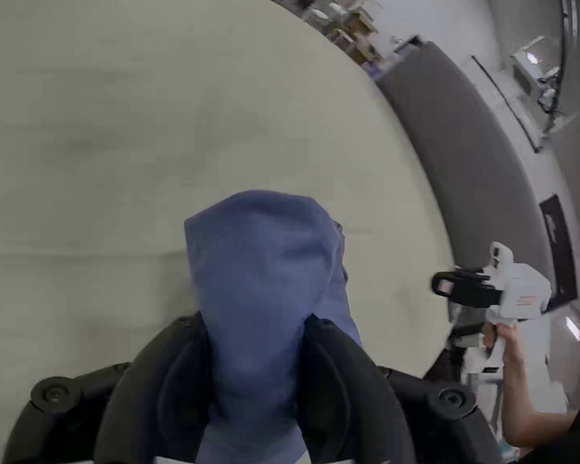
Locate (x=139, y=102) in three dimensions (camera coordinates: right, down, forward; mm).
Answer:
(-150, -132, 170)

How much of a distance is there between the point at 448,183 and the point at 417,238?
0.625 m

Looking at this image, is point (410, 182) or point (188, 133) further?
point (410, 182)

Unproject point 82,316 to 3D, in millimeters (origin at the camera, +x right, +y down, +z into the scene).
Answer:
(-137, 62, 103)

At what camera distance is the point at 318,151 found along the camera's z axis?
0.355m

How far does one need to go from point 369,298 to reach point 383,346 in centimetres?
8.8

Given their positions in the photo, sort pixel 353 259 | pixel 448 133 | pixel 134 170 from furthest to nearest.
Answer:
pixel 448 133 → pixel 353 259 → pixel 134 170

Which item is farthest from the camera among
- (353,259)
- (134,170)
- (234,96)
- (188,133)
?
(353,259)

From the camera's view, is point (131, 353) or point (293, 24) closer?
point (131, 353)

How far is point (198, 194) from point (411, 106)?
53.42 inches

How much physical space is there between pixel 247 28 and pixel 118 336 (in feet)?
2.005

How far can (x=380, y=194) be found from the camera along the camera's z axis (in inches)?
18.70

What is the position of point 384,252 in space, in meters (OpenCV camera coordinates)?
(0.176, 0.039, 0.400)

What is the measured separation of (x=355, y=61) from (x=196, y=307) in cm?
594.8

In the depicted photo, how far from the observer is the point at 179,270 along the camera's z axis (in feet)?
0.533

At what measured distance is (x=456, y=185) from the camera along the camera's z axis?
0.912 meters

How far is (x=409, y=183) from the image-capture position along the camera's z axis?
27.97 inches

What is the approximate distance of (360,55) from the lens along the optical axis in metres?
4.061

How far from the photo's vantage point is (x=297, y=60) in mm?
465

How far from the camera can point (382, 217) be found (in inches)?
17.38

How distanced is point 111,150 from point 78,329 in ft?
0.484

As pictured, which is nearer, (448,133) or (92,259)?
(92,259)

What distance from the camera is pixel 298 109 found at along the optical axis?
1.197 ft
